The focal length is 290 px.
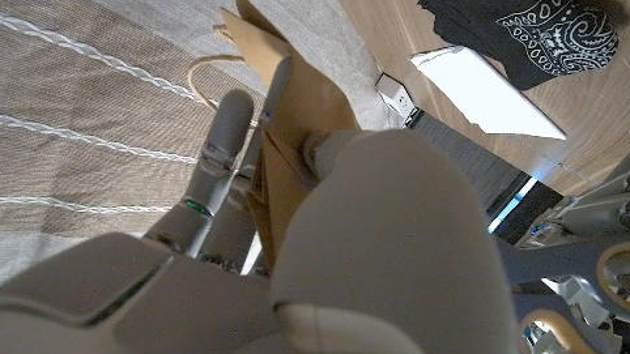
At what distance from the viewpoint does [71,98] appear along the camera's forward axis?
360 millimetres

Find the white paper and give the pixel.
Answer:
(484,85)

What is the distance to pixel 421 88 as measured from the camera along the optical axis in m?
0.74

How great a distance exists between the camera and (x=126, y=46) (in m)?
0.38

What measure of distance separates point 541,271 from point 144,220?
1.784 feet

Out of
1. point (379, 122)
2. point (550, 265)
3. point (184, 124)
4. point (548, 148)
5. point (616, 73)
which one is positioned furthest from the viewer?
point (379, 122)

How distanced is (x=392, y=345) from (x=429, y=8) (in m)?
0.40

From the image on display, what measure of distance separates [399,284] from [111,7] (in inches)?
17.40

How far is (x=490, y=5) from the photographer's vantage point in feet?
0.93

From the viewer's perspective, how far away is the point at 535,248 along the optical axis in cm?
17.9

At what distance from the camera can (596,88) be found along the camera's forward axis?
1.072 ft

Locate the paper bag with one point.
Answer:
(303, 101)

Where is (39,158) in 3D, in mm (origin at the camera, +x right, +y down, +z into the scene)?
(-354, -21, 365)

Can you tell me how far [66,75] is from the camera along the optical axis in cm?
34.9

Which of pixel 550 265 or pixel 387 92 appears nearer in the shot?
pixel 550 265

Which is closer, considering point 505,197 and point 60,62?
point 60,62

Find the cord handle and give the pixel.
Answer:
(203, 79)

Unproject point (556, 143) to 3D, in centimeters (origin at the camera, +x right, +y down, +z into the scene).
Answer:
(40.2, -5.0, 50.6)

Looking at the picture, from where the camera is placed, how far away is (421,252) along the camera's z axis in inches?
2.09

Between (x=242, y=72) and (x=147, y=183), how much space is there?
23.3cm
